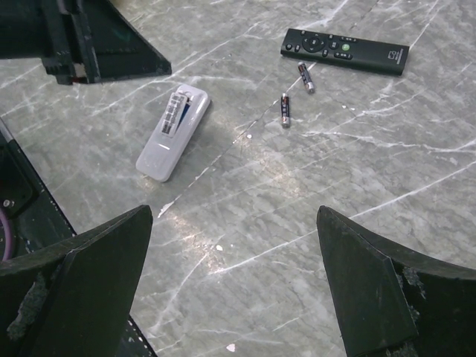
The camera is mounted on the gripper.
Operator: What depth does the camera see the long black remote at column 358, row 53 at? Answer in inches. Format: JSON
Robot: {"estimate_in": 14.0}
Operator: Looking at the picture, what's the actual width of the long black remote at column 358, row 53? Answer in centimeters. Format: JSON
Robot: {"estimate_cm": 3.8}
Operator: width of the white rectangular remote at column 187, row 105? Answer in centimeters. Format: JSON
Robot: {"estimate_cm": 4.7}
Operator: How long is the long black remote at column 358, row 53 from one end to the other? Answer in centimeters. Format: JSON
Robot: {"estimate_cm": 15.0}
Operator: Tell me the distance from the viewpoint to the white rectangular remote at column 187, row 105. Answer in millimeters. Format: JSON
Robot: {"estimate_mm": 380}
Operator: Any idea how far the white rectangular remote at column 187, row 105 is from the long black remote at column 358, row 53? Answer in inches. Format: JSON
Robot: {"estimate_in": 8.7}
